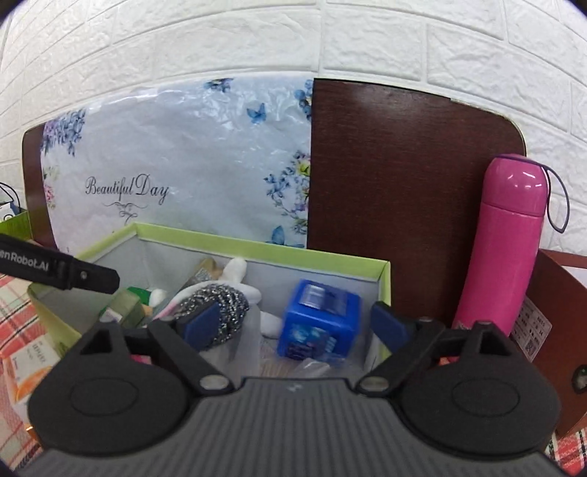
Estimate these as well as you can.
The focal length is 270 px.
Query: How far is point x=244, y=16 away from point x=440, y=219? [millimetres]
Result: 290 mm
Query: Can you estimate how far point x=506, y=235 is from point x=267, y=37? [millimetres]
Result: 286 mm
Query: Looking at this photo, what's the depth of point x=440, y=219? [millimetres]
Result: 228 mm
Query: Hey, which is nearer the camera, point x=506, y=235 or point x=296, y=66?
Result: Point x=506, y=235
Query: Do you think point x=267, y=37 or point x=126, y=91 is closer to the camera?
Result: Point x=267, y=37
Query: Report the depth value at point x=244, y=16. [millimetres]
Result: 217 mm
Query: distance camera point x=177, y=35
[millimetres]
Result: 236 mm
